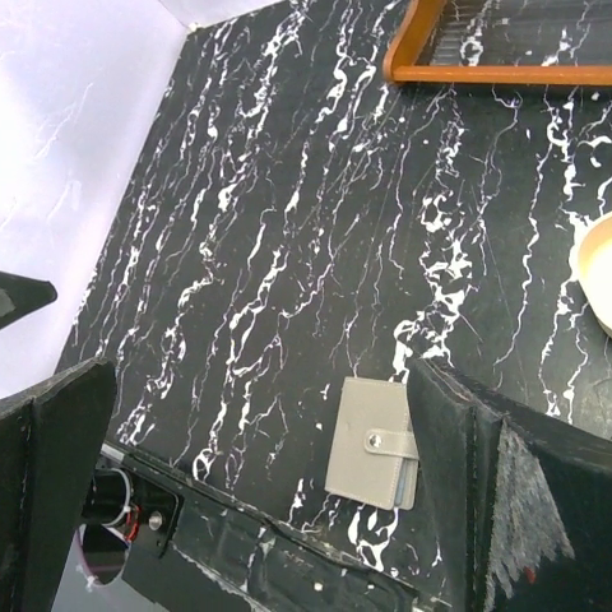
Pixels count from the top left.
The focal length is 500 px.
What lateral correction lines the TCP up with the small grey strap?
8.8 centimetres right, roughly.
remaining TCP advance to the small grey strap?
Around 10.3 centimetres to go.
